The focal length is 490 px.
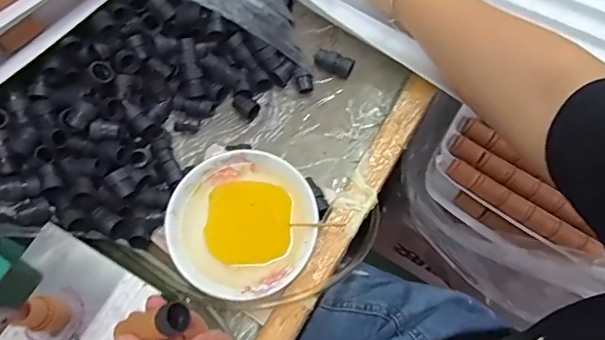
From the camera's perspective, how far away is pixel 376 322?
0.495 metres

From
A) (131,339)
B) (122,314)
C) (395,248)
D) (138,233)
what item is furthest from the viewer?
(395,248)

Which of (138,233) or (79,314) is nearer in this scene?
(79,314)

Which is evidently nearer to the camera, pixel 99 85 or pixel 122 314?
pixel 122 314

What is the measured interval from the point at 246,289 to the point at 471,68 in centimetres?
27.1

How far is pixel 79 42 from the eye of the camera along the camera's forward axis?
441 mm

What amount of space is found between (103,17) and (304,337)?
1.211 ft

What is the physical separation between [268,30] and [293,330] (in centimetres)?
28.2

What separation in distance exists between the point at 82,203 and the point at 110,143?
0.061m

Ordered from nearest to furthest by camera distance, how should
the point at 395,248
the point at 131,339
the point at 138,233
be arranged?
1. the point at 131,339
2. the point at 138,233
3. the point at 395,248

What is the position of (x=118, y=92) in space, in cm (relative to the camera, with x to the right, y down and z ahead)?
(-17.1, -7.2, 45.5)

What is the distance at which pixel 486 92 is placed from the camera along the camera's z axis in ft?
1.330

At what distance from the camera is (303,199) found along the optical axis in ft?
1.470

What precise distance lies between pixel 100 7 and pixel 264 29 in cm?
15.0

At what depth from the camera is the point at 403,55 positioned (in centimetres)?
49.4

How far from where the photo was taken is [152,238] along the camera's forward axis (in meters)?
0.459

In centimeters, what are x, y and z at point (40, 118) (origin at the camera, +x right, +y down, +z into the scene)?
(-22.9, -4.5, 42.6)

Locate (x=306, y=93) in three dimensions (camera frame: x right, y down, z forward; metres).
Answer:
(0.004, -0.081, 0.515)

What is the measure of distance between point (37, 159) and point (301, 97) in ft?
0.839

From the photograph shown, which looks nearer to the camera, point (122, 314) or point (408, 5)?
point (122, 314)

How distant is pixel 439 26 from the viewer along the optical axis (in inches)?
17.42

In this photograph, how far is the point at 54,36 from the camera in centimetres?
42.5

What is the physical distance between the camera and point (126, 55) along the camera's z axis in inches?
18.46
